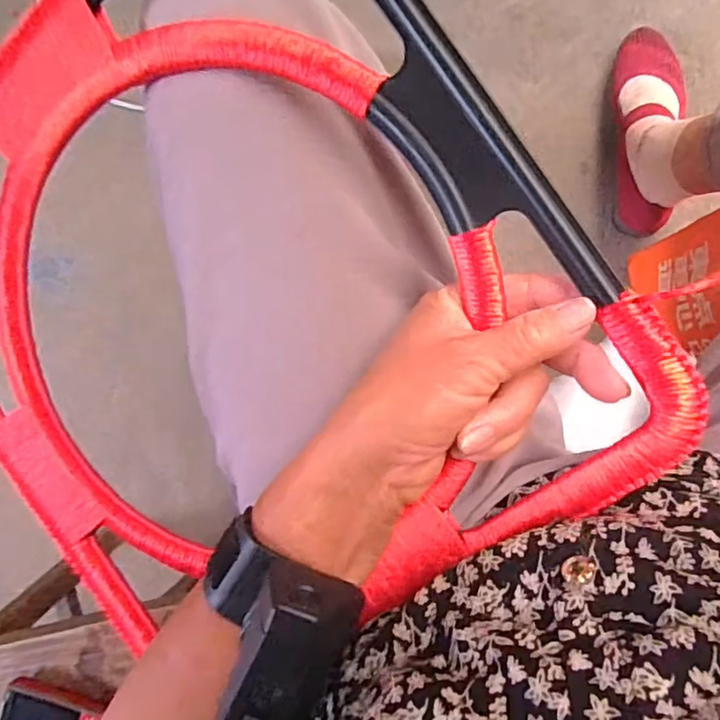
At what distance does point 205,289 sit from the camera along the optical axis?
0.305m

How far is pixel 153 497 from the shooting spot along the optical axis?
94.4cm

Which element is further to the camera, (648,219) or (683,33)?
(683,33)

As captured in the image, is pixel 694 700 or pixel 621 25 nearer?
pixel 694 700

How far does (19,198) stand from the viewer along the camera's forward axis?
0.338 meters

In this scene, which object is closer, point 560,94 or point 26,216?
point 26,216

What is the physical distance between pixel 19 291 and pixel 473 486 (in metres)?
0.270

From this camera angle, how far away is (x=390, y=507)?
0.260 m

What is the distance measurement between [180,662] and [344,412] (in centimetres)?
12.9

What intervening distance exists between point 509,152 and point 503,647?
7.58 inches

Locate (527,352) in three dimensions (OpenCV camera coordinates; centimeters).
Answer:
(7.0, -0.3, 23.3)

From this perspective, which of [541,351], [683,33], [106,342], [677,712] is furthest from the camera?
[106,342]

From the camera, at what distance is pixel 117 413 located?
0.899m

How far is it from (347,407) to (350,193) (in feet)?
0.358

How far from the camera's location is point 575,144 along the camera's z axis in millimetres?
752

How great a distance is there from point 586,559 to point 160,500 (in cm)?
84.6

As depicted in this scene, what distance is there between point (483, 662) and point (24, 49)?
0.341 metres

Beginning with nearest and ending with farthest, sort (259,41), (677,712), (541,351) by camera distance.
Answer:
(677,712) < (541,351) < (259,41)

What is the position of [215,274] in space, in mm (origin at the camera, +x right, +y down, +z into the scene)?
(-67, -41, 303)

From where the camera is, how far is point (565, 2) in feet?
2.472

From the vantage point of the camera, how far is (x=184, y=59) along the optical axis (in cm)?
28.7

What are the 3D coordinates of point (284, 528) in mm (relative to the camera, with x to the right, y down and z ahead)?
(-30, 72, 257)

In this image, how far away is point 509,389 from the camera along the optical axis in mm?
249
